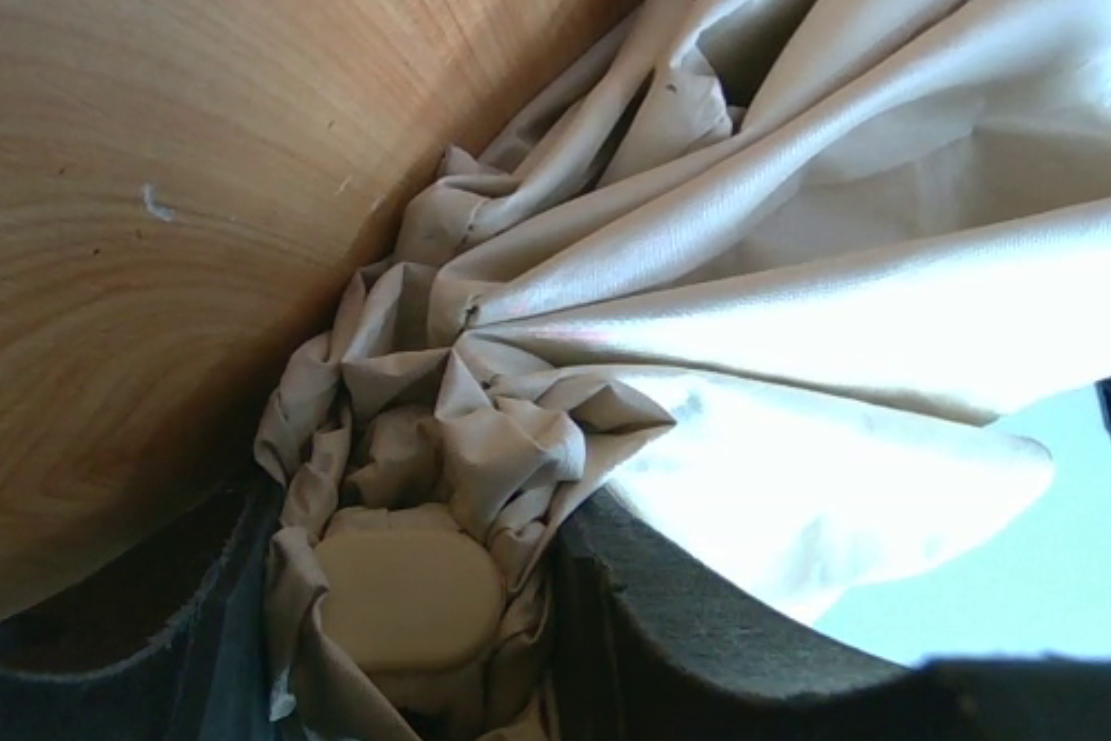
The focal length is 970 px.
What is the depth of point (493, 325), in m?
0.121
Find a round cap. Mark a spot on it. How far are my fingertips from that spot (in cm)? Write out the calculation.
Where the fingertips would meet: pixel (411, 441), depth ~ 14.9 cm
Round cap: pixel (410, 586), depth ~ 10.3 cm
Ahead = object depth - fingertip depth = 10.3 - 14.9 = -4.6 cm
Right of the fingertips ~ 0.0 cm
Down from the fingertips ~ 1.0 cm
Straight-line distance = sqrt(ahead**2 + right**2 + down**2) = sqrt((-4.6)**2 + 0.0**2 + 1.0**2) = 4.7 cm
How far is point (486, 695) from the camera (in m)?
0.105
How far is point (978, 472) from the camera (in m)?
0.142
